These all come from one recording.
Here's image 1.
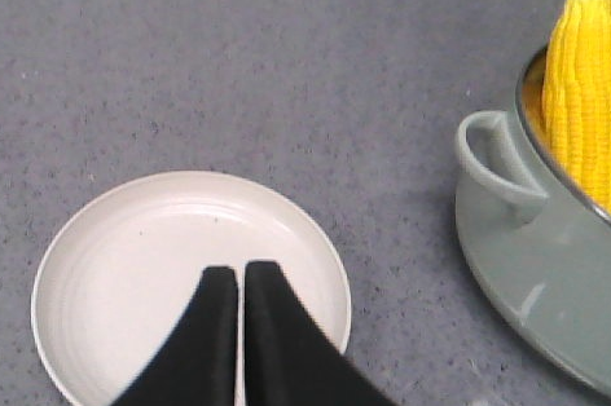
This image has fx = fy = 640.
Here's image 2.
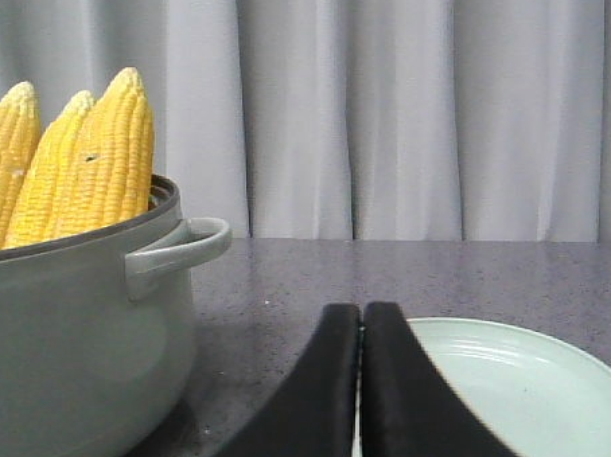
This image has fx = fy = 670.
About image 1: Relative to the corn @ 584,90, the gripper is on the left.
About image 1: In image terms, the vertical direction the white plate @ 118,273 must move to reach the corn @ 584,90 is up.
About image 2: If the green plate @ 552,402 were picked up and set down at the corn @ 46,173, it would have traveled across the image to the left.
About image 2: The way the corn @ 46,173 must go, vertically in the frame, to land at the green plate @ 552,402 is down.
